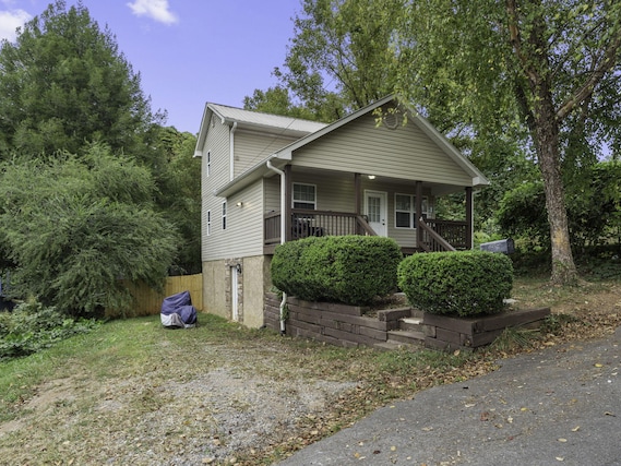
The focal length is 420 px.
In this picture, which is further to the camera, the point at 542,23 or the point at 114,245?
the point at 114,245

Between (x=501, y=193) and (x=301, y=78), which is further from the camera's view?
(x=301, y=78)

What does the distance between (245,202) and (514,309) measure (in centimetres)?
846

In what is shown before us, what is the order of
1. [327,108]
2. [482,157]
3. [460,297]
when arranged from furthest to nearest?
[327,108] > [482,157] > [460,297]

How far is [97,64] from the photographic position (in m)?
22.9

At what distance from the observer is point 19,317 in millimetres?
12252

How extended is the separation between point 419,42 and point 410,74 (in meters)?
0.74

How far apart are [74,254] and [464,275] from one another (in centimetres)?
1342

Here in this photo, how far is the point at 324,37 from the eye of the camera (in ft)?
71.9

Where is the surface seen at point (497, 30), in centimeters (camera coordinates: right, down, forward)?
(432, -470, 975)

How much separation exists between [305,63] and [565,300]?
61.3 ft

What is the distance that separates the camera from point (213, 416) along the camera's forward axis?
448 cm

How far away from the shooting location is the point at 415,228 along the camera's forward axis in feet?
44.6

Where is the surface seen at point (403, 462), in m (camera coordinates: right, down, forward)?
(0.71, 1.75, 3.20)

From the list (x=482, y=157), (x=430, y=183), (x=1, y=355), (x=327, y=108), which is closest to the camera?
(x=1, y=355)

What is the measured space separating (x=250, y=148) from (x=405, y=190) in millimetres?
5409

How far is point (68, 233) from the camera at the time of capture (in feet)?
46.6

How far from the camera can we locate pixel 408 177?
12168 millimetres

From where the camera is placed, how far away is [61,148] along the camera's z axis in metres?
19.8

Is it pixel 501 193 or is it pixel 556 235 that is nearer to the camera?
pixel 556 235

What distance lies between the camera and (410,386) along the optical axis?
493 cm

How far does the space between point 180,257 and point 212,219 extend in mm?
6829

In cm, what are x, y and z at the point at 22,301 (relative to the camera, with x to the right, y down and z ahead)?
(-978, 233, 1401)
